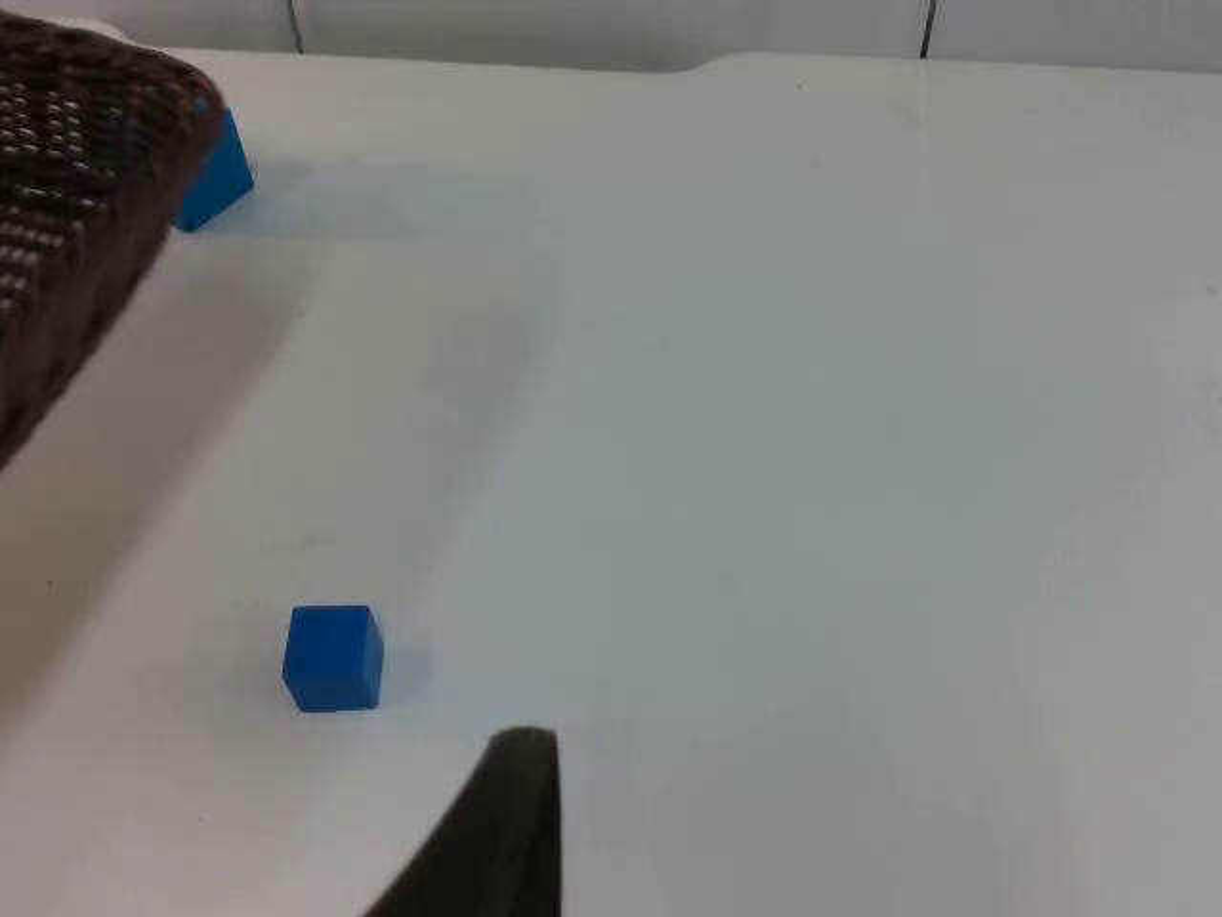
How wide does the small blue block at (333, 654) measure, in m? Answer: That'd be about 0.036 metres.
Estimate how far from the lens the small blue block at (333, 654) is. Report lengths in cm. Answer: The camera is 42.4 centimetres from the small blue block at (333, 654).
